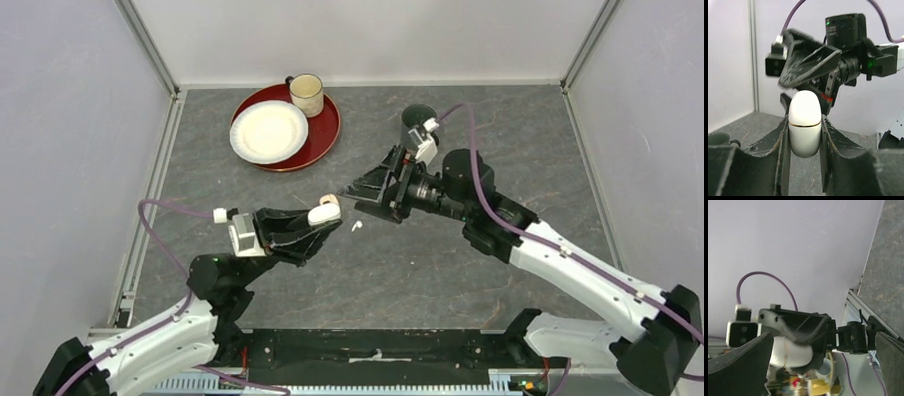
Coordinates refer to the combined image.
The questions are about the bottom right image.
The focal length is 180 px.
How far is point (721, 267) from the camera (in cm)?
62.0
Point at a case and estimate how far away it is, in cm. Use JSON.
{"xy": [790, 354], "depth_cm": 16.6}
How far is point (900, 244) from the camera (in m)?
0.507
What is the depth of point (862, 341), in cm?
48.1
